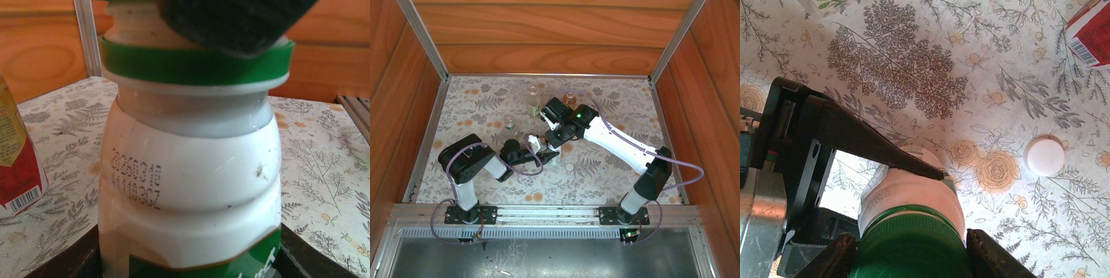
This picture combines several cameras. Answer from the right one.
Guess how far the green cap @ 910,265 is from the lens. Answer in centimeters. Maybe 8.1cm.
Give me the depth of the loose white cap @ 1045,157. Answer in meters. The camera is 0.268m from the loose white cap @ 1045,157.
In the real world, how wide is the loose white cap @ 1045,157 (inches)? Close to 1.6in.
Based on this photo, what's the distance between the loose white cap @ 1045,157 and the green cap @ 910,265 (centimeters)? Around 23.7cm, point to point.
